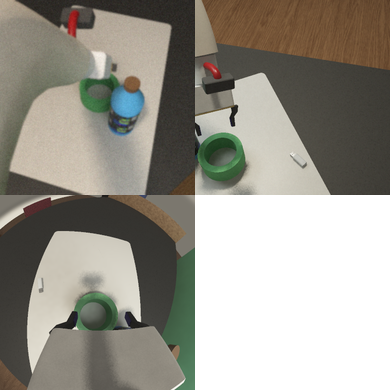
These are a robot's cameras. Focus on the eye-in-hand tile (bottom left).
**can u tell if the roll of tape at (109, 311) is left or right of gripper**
right

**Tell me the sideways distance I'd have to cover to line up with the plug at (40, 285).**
6.8 inches left

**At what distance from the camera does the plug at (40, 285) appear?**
8.7 inches

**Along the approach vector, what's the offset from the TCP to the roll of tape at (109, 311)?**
3.7 inches

